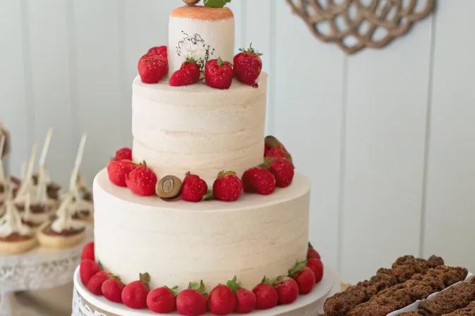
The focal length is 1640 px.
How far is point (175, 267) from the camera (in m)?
1.79
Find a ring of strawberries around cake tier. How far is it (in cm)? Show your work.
Pixel: (199, 293)
Edges: (88, 290), (311, 288)
Span in pixels = sqrt((311 - 88)^2 + (290 - 288)^2) = 223 px
True span: about 24.5 cm
Distance from the camera = focal length * true span / span in pixels = 1640 * 24.5 / 223 = 180.2 cm
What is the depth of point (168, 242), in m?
1.78
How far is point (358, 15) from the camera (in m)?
2.12
